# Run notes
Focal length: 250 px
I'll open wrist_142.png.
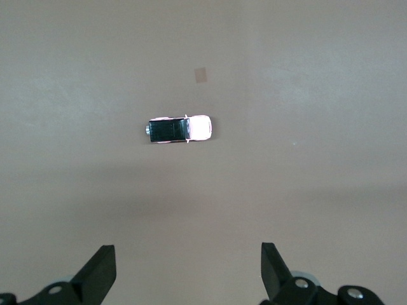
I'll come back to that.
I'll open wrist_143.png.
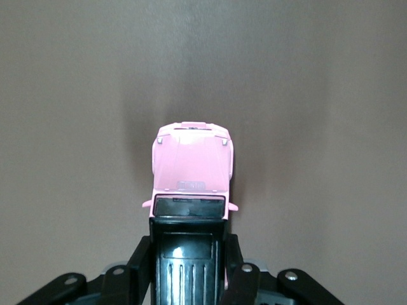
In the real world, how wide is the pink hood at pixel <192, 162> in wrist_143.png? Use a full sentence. Edge to edge, the pink hood at pixel <192, 162> in wrist_143.png spans 4.6 centimetres.
